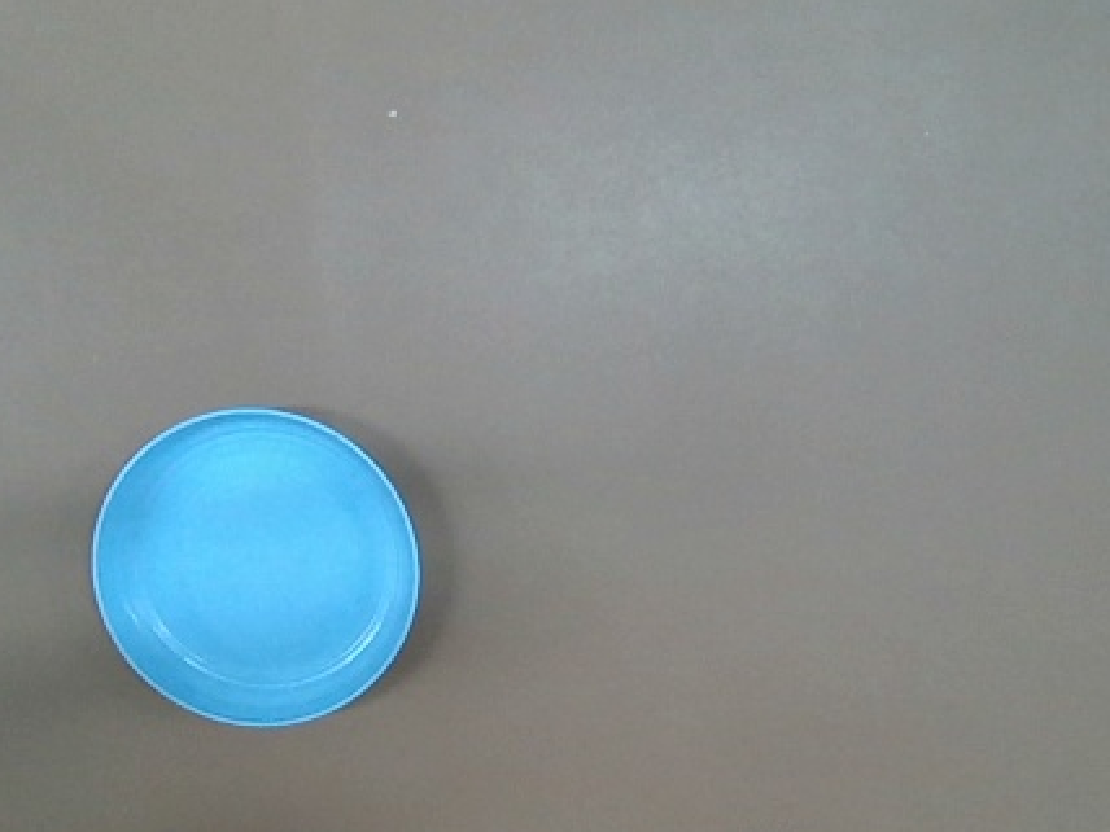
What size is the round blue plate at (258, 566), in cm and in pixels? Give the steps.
Actual size ≈ 19.5 cm
Edge pixels: (94, 567), (418, 567)
Size in the image = 418 - 94 = 324 px
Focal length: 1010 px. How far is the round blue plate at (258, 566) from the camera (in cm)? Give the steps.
Distance = focal length * actual size / size in the image = 1010 * 19.5 / 324 = 60.8 cm
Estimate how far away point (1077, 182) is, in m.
0.591
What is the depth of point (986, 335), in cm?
60.6
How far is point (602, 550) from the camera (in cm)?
62.8
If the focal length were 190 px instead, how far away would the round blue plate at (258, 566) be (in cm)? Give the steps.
Distance = focal length * actual size / size in the image = 190 * 19.5 / 324 = 11.4 cm
